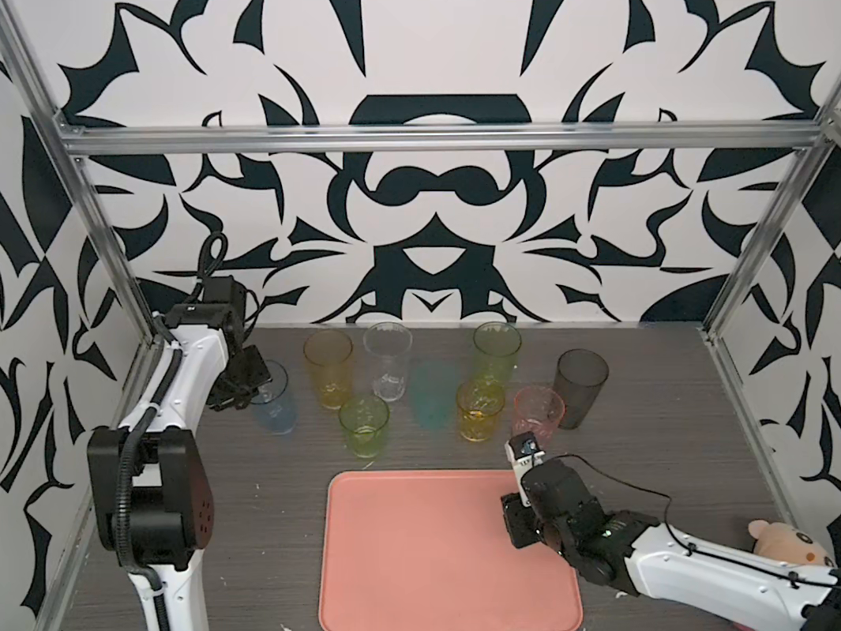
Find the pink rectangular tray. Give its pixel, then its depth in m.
(437, 560), 0.913 m
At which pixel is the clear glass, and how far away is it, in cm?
(387, 345), 103.8 cm
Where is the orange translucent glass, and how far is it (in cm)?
(329, 350), 101.6 cm
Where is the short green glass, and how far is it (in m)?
(364, 417), 1.064 m
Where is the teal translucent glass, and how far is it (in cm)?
(433, 396), 101.5 cm
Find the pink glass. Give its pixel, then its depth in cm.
(536, 410), 104.7 cm
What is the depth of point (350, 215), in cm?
109.2
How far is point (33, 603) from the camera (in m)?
0.904
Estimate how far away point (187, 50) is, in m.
0.867
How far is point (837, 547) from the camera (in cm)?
94.3
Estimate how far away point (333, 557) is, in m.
0.940
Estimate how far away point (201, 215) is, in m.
1.080
